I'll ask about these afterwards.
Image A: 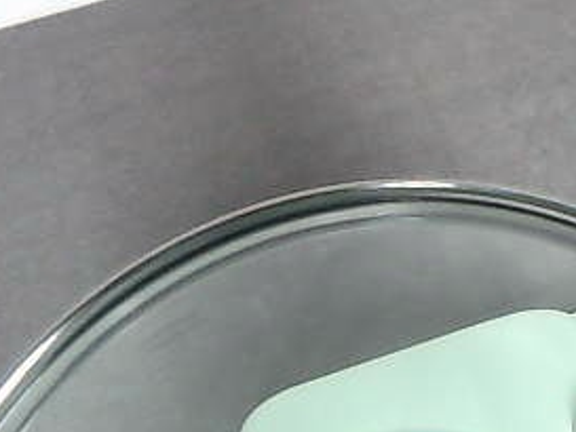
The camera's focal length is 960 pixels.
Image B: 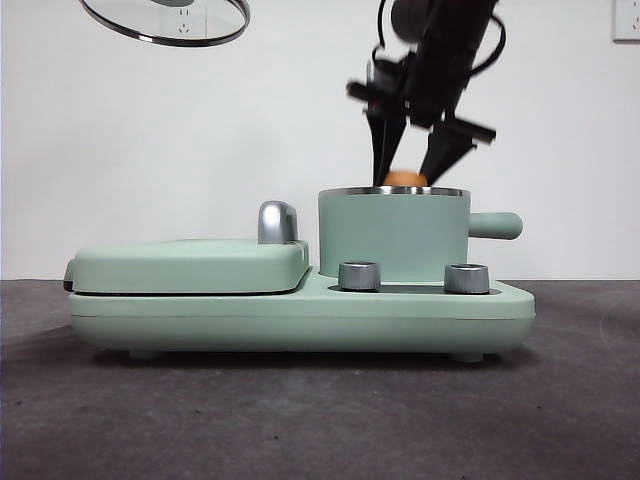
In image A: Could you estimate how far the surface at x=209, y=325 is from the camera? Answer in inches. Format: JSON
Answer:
{"value_in": 20.4}
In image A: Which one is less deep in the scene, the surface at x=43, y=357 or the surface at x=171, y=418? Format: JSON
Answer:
{"value": "surface at x=43, y=357"}
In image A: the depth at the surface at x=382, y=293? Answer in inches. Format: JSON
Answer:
{"value_in": 20.1}
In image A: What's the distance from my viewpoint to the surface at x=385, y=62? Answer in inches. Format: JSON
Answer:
{"value_in": 23.3}
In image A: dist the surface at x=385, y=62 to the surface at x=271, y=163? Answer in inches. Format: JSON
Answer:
{"value_in": 3.8}
